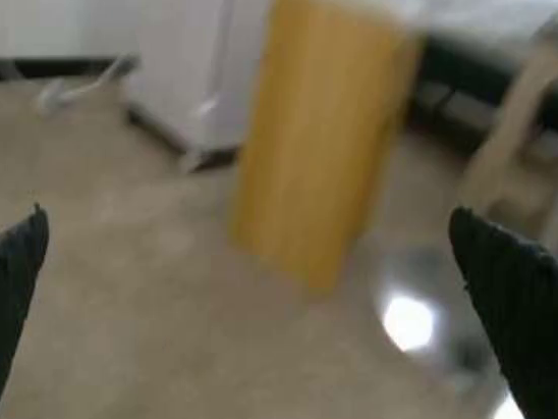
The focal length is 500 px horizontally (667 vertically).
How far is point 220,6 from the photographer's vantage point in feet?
3.537

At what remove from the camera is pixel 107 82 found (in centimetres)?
157.4

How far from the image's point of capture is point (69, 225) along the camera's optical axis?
934 mm

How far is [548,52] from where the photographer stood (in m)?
1.399

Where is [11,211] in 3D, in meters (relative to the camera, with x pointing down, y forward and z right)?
(0.002, 0.906, -0.522)

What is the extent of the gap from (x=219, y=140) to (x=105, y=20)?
57.5cm

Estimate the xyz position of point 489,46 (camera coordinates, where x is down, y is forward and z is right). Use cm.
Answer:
(-34.9, 151.5, 59.1)

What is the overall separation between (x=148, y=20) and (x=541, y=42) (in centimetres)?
103.3

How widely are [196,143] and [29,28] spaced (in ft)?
2.013

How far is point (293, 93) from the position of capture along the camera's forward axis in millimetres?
871

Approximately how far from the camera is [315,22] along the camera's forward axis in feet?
2.695

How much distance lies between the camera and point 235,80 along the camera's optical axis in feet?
3.958

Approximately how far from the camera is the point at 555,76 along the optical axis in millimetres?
1394

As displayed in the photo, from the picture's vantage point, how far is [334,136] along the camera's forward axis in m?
0.847

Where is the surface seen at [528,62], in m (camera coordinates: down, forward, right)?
(-0.296, 1.440, 0.664)
